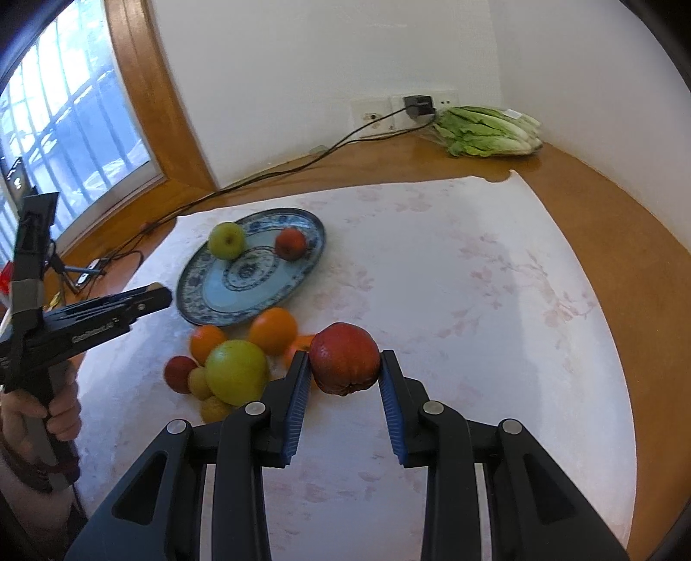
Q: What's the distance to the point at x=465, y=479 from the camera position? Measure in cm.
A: 4.6 cm.
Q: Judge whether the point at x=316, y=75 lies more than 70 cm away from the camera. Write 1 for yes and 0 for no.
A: 0
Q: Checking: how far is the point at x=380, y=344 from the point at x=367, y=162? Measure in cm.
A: 35.4 cm.
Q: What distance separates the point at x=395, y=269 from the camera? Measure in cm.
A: 22.9 cm.
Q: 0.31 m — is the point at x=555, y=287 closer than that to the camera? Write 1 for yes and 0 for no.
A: 1
